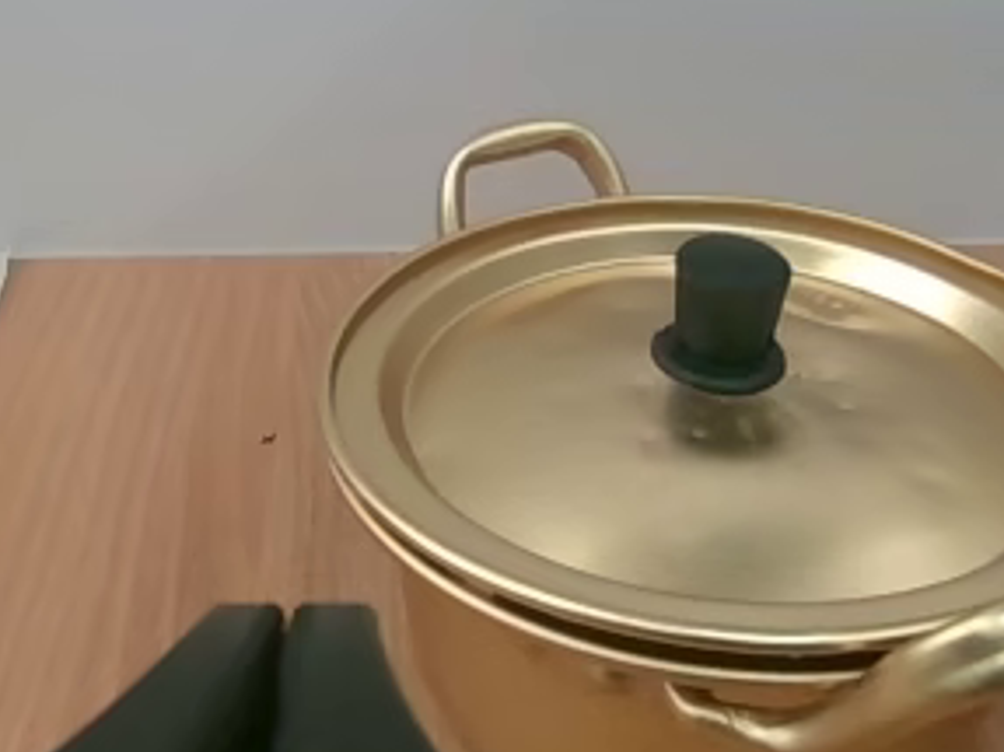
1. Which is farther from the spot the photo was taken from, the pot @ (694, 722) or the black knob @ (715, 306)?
black knob
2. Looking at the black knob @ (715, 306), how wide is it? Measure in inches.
0.8
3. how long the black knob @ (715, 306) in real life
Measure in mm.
33
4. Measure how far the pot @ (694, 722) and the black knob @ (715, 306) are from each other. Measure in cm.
8.2
